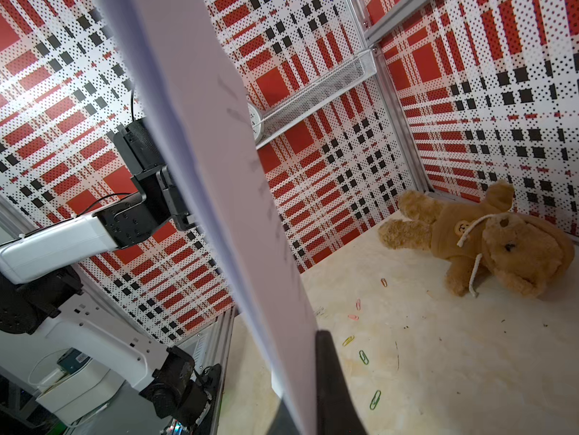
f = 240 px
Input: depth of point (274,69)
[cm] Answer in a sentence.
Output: The distance from the camera to point (274,69) is 65.2 cm.
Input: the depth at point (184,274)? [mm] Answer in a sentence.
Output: The range from the camera to point (184,274) is 805 mm.
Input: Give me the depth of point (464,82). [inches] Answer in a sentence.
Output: Point (464,82) lies at roughly 17.9 in from the camera.
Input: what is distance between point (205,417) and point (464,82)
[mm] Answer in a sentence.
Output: Measured in 3D, the distance from point (205,417) to point (464,82) is 832 mm.
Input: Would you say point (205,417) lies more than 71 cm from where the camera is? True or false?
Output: false
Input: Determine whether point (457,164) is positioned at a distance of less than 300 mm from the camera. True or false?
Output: false
